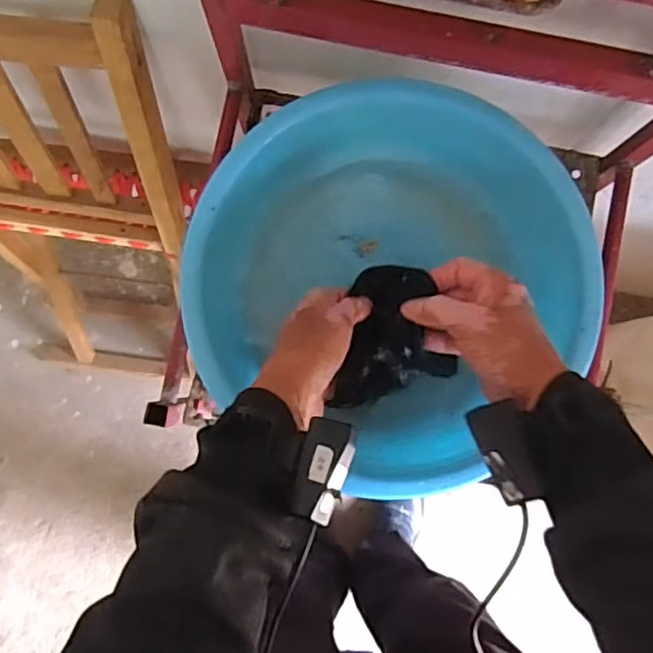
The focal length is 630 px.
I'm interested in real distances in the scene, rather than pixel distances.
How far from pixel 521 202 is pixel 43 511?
1.262 metres

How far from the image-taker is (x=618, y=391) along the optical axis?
35.89 inches

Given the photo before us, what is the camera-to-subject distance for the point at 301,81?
648 mm

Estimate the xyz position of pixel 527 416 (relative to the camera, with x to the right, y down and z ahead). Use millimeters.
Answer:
(136, 61, 425)

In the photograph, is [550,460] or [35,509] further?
[35,509]

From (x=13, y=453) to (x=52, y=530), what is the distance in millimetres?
192

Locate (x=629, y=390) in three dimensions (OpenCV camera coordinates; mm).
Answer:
(437, 92, 906)

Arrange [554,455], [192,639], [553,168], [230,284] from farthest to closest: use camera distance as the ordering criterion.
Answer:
[230,284] > [553,168] > [554,455] > [192,639]

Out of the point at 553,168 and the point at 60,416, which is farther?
the point at 60,416

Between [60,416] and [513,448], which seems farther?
[60,416]

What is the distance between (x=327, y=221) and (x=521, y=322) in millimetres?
255

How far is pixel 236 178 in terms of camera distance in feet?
1.797

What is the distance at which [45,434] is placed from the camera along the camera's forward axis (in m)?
1.392

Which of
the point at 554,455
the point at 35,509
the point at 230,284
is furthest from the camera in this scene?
the point at 35,509

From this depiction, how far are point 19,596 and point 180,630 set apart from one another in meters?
1.297

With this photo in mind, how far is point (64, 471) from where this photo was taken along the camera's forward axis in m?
1.405

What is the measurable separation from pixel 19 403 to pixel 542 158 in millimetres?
1245

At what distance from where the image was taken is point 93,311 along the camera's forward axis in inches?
55.21

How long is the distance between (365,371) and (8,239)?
0.720 m

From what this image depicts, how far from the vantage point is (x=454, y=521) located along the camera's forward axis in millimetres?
1287

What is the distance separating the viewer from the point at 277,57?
0.633 meters

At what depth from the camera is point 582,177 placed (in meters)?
0.647

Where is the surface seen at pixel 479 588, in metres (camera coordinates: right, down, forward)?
(0.294, 0.502, 1.207)
